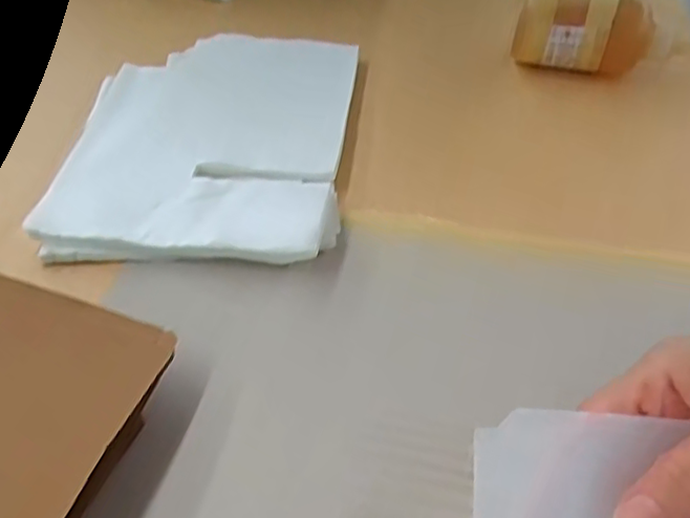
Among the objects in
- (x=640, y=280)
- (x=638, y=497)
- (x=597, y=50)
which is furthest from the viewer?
(x=597, y=50)

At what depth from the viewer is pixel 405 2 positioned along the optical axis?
61.3 centimetres

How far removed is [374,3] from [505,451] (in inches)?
19.33

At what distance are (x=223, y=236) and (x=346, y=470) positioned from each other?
15.8cm

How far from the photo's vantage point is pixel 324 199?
0.402 metres

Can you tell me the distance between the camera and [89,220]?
1.268 feet

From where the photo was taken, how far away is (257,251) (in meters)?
0.375

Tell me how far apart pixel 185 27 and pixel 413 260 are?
375 millimetres

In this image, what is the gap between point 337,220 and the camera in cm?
40.0

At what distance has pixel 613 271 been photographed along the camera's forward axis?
1.241 feet

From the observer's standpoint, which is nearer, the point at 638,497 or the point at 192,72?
the point at 638,497

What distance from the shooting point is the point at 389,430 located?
0.315 m

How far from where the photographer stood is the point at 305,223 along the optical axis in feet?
1.267

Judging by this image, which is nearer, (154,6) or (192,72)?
(192,72)

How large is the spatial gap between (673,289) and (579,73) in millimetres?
217

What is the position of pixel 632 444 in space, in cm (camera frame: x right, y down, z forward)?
(10.9, 7.0, 24.9)

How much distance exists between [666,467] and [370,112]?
1.108 feet

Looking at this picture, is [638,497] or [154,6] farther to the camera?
[154,6]

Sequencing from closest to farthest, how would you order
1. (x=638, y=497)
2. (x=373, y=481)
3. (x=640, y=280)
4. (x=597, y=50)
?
(x=638, y=497)
(x=373, y=481)
(x=640, y=280)
(x=597, y=50)

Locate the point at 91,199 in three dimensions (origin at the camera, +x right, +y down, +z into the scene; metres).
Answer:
(-0.152, -0.036, 0.395)

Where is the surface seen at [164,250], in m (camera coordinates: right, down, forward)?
(-0.104, -0.005, 0.380)

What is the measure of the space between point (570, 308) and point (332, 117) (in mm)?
206

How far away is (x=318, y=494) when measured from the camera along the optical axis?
0.957 feet
